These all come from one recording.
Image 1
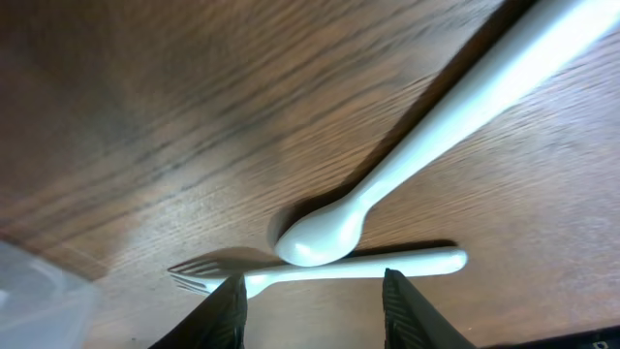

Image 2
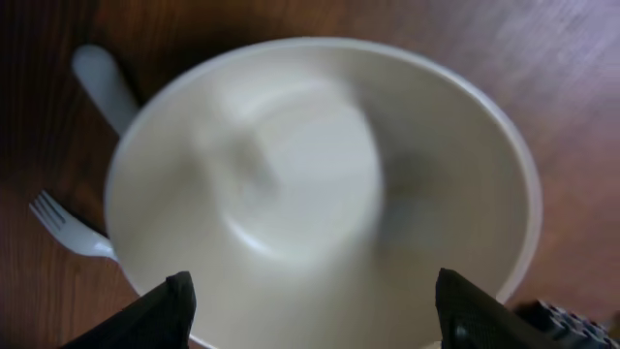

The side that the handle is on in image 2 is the left.
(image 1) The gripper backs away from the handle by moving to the left.
